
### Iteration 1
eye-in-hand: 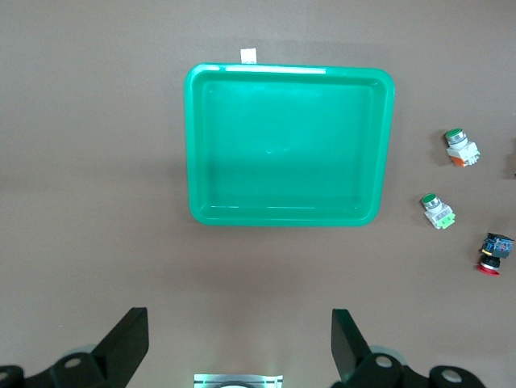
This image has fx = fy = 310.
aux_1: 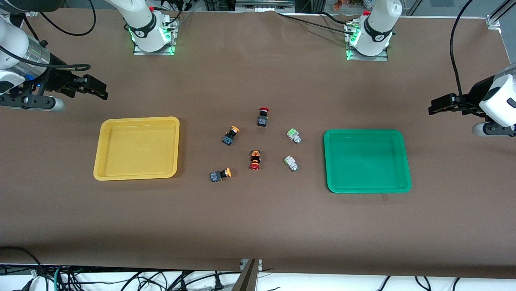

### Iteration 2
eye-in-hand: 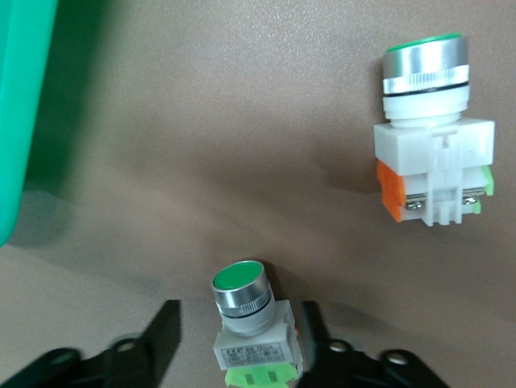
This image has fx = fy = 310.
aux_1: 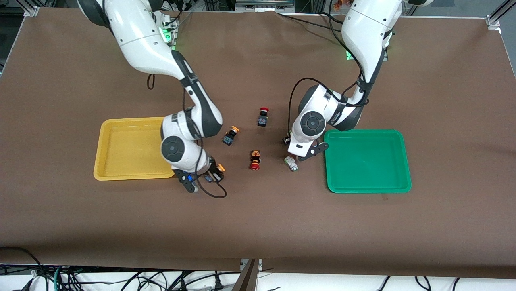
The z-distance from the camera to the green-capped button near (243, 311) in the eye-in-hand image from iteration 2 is 14.5 cm.
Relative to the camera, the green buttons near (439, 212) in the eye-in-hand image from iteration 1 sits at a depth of 56.3 cm.
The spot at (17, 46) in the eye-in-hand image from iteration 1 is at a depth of 47.7 cm.
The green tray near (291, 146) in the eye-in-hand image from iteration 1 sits 54.0 cm from the camera.
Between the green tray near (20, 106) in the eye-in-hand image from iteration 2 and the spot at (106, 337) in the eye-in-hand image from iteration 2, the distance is 14.1 cm.
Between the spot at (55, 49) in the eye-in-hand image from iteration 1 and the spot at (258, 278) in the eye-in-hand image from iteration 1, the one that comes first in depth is the spot at (55, 49) in the eye-in-hand image from iteration 1.
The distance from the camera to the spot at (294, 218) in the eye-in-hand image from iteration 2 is 15.2 cm.
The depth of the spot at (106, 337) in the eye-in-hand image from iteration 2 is 19.1 cm.
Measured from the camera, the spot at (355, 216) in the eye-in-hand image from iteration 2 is 14.8 cm away.
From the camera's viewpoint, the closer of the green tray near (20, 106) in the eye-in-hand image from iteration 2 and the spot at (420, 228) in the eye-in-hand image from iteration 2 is the green tray near (20, 106) in the eye-in-hand image from iteration 2.
